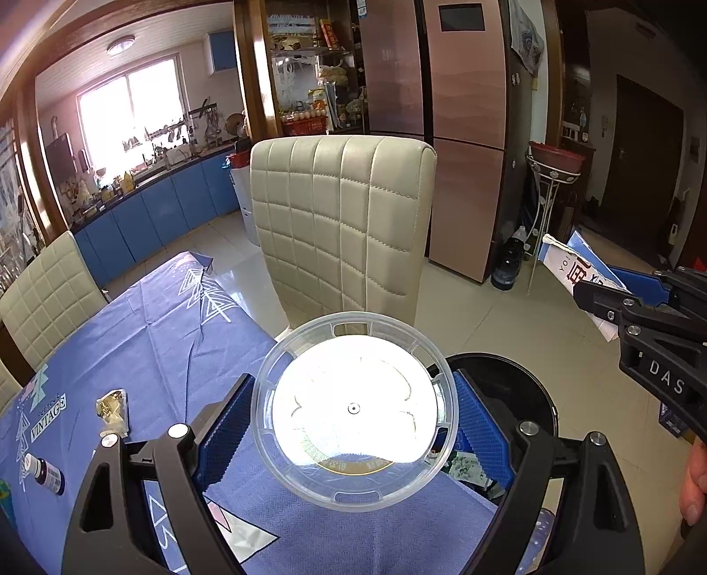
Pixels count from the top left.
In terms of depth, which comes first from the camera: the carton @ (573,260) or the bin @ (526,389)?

It's the carton.

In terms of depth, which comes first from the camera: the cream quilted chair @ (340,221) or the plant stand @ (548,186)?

It's the cream quilted chair.

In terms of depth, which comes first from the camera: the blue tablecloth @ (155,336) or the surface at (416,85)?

It's the blue tablecloth @ (155,336).

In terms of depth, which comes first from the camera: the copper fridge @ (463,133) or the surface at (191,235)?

It's the copper fridge @ (463,133).

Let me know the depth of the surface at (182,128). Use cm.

227.4 centimetres or so.

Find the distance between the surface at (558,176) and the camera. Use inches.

Its depth is about 38.1 inches.

